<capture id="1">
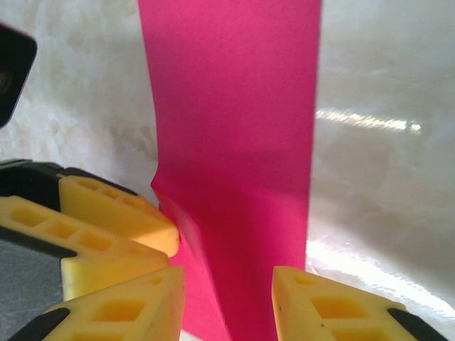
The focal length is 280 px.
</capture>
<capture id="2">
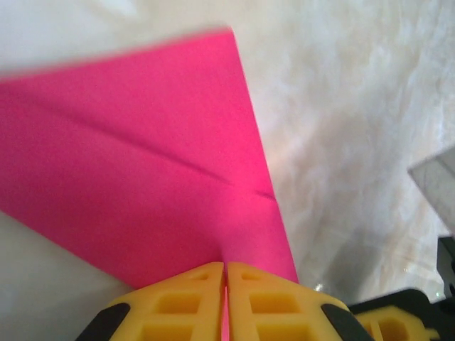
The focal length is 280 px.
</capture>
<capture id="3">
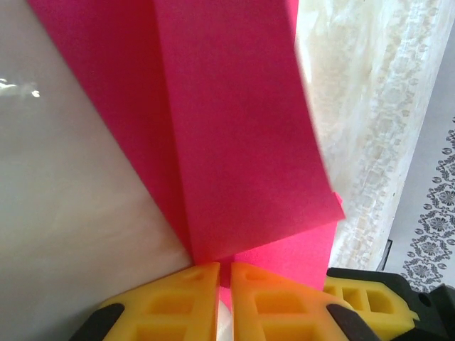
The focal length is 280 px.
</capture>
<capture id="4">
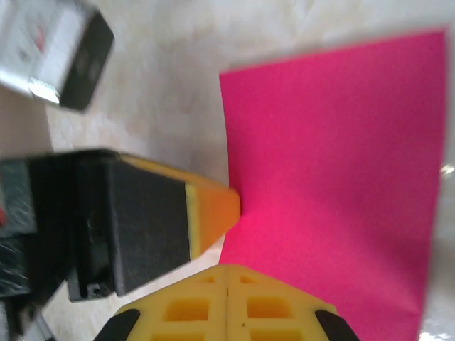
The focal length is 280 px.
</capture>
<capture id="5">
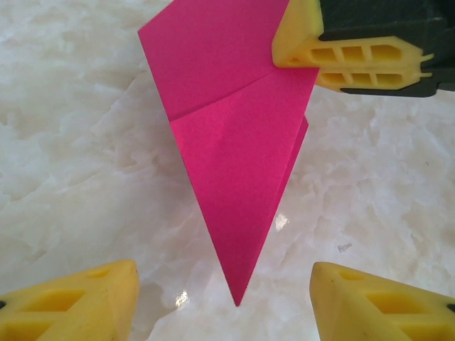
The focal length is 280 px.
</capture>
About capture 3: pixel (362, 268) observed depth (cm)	38.5
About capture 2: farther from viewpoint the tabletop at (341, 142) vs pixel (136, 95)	tabletop at (341, 142)
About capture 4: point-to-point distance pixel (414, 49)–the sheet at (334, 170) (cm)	5.0
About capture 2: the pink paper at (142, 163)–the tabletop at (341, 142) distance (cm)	10.0
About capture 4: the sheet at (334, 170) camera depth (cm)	11.4
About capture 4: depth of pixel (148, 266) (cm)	10.8
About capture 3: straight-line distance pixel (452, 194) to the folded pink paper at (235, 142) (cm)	64.5
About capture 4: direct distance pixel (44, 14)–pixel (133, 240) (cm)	8.3
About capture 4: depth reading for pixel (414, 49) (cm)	9.3
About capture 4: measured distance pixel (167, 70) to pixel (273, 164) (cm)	10.2
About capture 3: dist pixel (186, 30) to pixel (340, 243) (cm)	22.8
